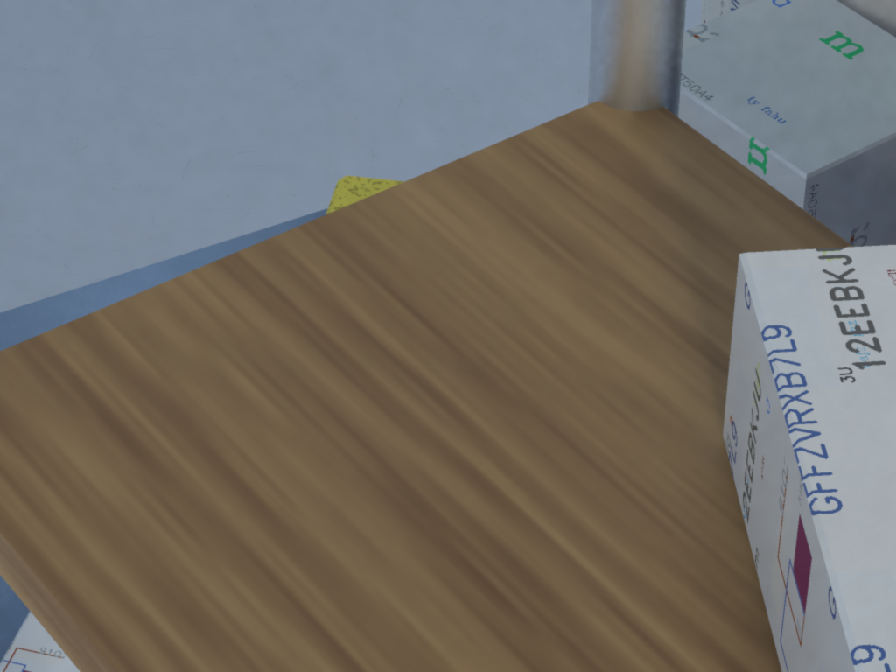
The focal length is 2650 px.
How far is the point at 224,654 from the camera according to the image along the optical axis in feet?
1.249

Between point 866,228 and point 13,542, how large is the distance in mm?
366

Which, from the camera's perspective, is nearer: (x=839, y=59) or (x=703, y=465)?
(x=703, y=465)

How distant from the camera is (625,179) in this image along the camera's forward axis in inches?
18.47

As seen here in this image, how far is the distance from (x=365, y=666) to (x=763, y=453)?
6.5 cm

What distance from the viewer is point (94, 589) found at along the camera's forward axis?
1.282 feet

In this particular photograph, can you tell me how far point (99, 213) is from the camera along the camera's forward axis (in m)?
2.372

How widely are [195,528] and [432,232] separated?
82mm

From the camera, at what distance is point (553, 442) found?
0.416 metres

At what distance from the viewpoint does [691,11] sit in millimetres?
2628

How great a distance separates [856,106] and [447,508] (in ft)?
1.097

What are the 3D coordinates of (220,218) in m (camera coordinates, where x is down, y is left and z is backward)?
(-0.105, 0.203, -2.367)

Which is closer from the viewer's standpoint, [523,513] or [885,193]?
[523,513]

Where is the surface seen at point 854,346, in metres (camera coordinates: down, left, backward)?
(0.001, -0.058, -0.375)

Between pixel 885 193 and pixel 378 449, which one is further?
pixel 885 193

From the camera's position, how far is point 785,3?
2.451 feet

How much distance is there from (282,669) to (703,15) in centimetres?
46.8

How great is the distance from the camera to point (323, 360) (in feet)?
1.414

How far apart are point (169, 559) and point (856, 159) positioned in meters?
0.341

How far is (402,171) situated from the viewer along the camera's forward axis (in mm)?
2421

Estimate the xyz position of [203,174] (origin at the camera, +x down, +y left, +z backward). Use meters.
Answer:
(-0.147, 0.223, -2.417)
